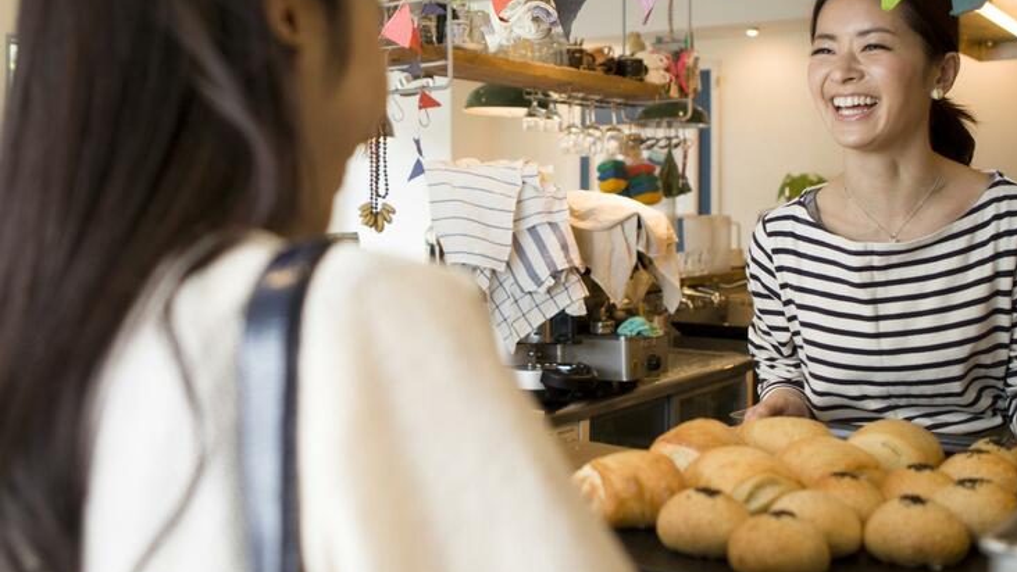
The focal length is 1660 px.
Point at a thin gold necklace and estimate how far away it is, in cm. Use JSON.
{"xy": [905, 221], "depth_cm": 248.1}
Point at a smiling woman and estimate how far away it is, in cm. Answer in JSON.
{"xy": [916, 249], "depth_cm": 242.6}
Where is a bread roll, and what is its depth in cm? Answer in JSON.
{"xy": [742, 475], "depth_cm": 185.5}
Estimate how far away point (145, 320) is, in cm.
139.9
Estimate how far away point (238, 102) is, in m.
1.42
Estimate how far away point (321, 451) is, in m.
1.37
